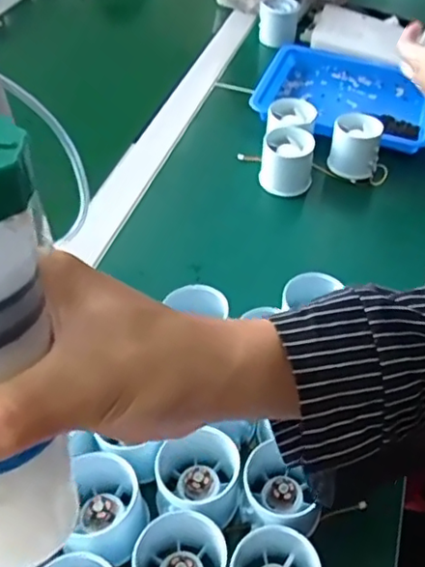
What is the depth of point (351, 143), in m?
0.62
